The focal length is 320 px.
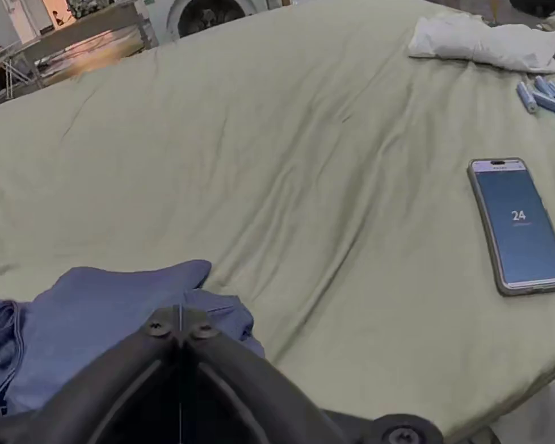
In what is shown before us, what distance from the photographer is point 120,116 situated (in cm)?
54.6

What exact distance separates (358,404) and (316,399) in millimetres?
30

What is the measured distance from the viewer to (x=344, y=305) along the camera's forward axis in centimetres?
25.3

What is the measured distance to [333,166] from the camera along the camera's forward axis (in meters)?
0.359

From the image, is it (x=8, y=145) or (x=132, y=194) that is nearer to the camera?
(x=132, y=194)

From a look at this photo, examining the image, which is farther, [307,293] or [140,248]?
[140,248]

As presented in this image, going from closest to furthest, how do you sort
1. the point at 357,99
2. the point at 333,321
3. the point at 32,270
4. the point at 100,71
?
the point at 333,321 → the point at 32,270 → the point at 357,99 → the point at 100,71

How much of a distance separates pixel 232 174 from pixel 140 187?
123 mm

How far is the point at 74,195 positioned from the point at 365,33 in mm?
672

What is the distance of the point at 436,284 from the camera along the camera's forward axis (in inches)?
9.88

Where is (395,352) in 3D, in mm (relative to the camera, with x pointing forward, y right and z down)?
(225, 91, 96)

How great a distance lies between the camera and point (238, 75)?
22.79 inches

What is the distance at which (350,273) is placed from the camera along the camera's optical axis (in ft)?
0.886

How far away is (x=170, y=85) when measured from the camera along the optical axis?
0.609 metres

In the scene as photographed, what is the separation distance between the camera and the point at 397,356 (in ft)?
0.729

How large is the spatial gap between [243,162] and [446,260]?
253mm

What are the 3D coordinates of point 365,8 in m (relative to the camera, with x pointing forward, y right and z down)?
(0.808, 0.304, -0.598)

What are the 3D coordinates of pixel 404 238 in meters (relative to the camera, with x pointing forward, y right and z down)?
(0.283, 0.115, 0.018)

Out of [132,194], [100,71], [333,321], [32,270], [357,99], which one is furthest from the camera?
[100,71]

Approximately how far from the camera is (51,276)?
0.970ft

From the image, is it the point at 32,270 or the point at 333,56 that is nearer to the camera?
the point at 32,270

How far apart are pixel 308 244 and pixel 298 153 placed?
134 mm

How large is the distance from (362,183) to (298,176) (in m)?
0.070
